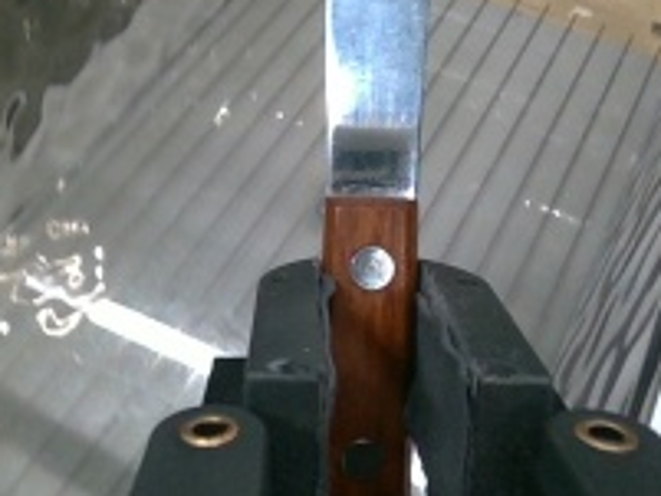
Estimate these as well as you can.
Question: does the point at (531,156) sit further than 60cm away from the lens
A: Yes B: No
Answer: B

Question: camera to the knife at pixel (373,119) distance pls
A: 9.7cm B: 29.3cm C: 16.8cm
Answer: A

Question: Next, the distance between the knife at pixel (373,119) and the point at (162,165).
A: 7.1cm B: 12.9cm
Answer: B

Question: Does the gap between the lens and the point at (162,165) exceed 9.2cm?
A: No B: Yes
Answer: B

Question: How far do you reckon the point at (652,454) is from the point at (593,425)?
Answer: 0.6cm.

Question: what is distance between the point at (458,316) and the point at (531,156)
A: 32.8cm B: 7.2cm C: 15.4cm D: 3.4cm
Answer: C

